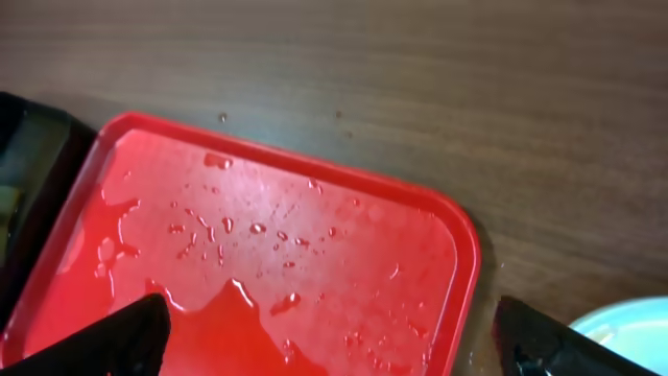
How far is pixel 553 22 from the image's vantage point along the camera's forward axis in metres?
0.27

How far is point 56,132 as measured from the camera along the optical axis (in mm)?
418

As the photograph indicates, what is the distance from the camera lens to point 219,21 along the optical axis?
0.39m

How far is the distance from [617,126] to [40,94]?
0.65 m

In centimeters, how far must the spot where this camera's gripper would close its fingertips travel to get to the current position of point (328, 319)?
17.9

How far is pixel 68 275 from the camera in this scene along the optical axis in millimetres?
352

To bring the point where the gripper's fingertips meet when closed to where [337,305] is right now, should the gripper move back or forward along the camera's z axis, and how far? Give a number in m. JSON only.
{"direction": "forward", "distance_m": 0.167}

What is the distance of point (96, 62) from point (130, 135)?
0.485 ft

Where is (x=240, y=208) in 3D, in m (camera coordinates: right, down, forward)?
(-0.083, 0.020, 0.310)

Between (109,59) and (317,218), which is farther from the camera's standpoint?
(109,59)

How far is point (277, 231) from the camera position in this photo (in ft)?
0.96

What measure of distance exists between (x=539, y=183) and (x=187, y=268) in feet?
0.99

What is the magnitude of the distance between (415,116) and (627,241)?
16.9 cm

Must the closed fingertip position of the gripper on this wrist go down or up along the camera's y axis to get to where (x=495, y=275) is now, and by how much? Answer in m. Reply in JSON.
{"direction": "down", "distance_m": 0.027}

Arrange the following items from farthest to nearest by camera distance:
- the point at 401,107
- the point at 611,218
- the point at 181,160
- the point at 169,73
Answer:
1. the point at 169,73
2. the point at 181,160
3. the point at 401,107
4. the point at 611,218

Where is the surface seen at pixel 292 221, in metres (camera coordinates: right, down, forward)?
(-0.033, 0.030, 0.291)

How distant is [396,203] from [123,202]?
0.929ft

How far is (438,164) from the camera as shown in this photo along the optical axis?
27.0 cm

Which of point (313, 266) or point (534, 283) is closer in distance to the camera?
point (534, 283)

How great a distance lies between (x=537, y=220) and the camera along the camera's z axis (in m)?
0.24

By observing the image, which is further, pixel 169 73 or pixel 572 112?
pixel 169 73

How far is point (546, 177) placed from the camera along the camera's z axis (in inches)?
9.60

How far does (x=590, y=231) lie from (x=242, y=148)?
282 millimetres

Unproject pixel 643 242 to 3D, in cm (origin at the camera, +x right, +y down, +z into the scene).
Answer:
(20.2, 3.6, 21.7)

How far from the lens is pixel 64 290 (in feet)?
1.14

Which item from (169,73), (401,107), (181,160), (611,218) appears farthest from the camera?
(169,73)

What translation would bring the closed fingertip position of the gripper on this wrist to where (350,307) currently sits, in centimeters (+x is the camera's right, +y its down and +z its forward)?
(1.5, 5.8, 16.4)
